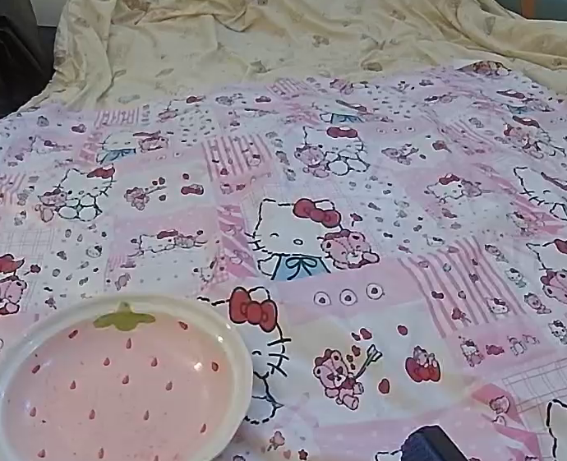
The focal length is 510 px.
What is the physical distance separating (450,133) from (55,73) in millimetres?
1024

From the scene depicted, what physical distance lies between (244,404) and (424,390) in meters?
0.127

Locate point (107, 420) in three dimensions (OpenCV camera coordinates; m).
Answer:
(-0.125, 0.137, 0.331)

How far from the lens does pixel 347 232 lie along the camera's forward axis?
49.3 centimetres

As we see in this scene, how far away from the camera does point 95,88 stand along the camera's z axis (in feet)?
3.644

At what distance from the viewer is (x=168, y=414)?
33.7 cm

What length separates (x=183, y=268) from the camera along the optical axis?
45.6cm

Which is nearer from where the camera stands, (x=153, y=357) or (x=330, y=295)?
(x=153, y=357)

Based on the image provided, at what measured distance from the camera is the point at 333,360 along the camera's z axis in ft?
1.198

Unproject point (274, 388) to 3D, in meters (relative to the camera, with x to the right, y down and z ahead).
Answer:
(-0.004, 0.112, 0.352)

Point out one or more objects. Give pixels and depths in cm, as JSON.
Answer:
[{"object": "bedspread", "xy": [461, 251], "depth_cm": 44.6}, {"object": "pink strawberry-pattern plate", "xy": [16, 391], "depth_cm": 33.2}, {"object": "cream duvet", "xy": [379, 5], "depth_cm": 138.7}]

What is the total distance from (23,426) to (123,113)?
0.714m

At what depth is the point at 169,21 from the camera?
1392 mm

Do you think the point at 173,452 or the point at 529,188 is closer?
the point at 173,452

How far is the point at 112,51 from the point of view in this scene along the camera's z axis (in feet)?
4.315

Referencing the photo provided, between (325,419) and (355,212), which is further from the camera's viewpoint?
(355,212)

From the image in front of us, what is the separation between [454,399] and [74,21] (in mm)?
1427

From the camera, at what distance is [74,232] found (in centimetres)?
52.7
